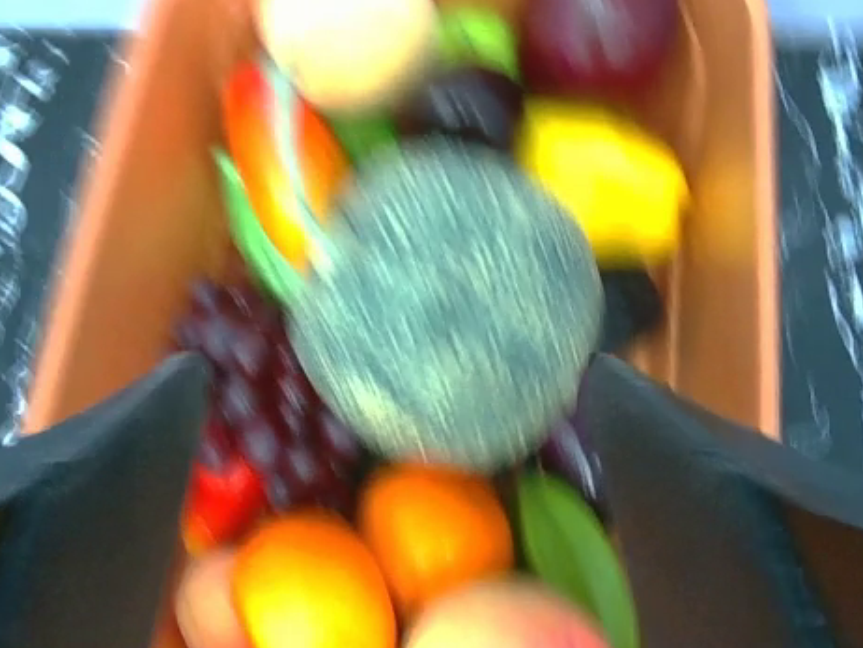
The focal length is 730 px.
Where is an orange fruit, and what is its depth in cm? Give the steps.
Position in the image: (309, 585)
Opposite edges: (248, 638), (387, 588)
Size in the image = sqrt((387 - 248)^2 + (638 - 588)^2) = 148 px
True size: about 5.6 cm
Distance from the camera = focal length * true size / size in the image = 730 * 5.6 / 148 = 27.6 cm
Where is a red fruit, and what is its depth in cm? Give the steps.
Position in the image: (600, 17)
Opposite edges: (523, 7), (678, 14)
Size in the image = sqrt((678 - 523)^2 + (14 - 7)^2) = 155 px
True size: about 6.7 cm
Distance from the camera = focal length * true size / size in the image = 730 * 6.7 / 155 = 31.6 cm
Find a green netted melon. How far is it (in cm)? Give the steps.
Position in the image: (445, 324)
Opposite edges: (385, 456), (516, 167)
Size in the image = sqrt((516 - 385)^2 + (456 - 167)^2) = 317 px
True size: about 11.8 cm
Distance from the camera = focal length * true size / size in the image = 730 * 11.8 / 317 = 27.2 cm
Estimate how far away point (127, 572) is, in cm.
10.5
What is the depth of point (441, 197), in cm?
26.4
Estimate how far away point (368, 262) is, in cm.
26.2
